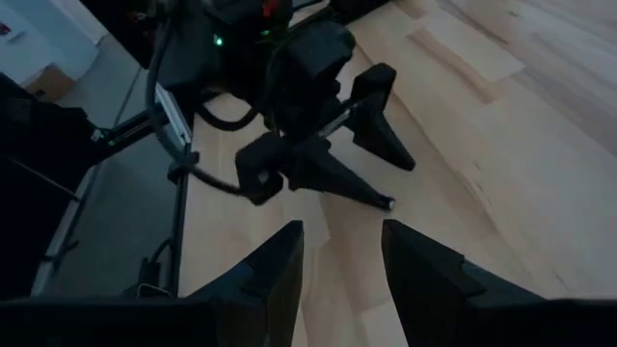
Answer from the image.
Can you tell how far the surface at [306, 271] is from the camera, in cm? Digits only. 30.9
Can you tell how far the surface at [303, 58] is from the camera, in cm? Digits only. 23.6
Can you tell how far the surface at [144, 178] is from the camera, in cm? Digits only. 226.2
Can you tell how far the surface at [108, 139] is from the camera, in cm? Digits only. 67.9
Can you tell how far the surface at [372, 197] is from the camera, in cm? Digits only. 25.5
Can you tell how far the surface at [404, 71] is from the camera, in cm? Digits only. 43.1
